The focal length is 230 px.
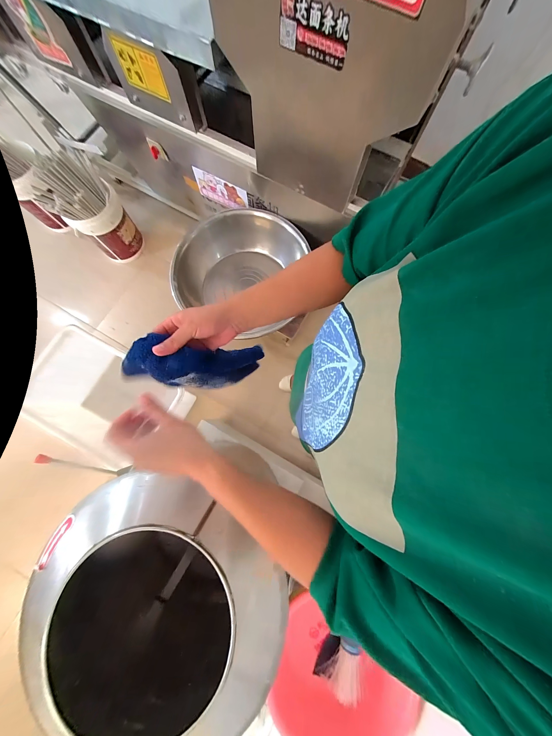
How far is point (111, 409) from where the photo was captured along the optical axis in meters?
1.285

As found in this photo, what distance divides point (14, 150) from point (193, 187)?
3.080 feet

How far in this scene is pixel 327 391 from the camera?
25.2 centimetres

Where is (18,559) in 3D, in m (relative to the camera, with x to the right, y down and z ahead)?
(-1.347, 1.004, 1.229)

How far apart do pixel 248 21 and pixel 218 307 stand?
72.7 cm

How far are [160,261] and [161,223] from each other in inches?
11.78

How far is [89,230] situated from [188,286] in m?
0.681

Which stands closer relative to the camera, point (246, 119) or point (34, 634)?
point (34, 634)

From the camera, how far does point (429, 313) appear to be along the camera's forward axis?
177mm

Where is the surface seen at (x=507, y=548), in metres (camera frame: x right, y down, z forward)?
(0.125, 0.097, 0.126)

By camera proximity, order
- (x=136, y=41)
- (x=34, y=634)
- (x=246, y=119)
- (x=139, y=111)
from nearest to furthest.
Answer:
1. (x=34, y=634)
2. (x=136, y=41)
3. (x=139, y=111)
4. (x=246, y=119)

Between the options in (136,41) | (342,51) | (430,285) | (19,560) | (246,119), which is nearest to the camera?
(430,285)

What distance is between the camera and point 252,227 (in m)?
1.152

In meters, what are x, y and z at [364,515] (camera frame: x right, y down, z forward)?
(0.073, 0.121, 0.193)

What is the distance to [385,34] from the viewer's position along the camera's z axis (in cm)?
46.6

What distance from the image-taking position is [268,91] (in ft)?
2.178

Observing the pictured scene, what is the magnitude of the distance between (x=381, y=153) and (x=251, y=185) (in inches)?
21.77

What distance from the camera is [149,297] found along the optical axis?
1.477 m

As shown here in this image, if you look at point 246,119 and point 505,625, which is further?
point 246,119

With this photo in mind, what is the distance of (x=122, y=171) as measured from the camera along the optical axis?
4.758ft

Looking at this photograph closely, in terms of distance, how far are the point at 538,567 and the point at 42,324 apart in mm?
1981

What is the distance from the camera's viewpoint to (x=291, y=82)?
60.8cm

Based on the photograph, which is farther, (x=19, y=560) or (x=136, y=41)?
(x=19, y=560)
